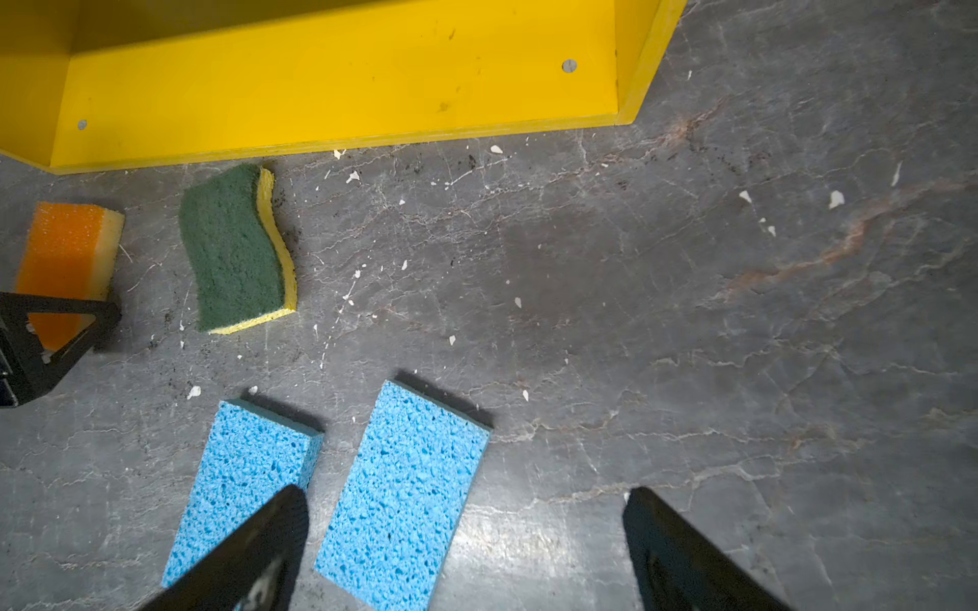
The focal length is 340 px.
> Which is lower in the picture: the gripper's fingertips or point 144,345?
the gripper's fingertips
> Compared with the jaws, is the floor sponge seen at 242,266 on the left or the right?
left
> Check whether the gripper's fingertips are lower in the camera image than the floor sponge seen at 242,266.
yes
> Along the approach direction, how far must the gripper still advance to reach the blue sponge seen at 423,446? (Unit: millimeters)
92 millimeters
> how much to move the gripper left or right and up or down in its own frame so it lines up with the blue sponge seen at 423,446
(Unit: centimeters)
left: 3.2 centimeters and down: 8.1 centimeters
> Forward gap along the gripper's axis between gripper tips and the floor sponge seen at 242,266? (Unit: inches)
6.6 inches
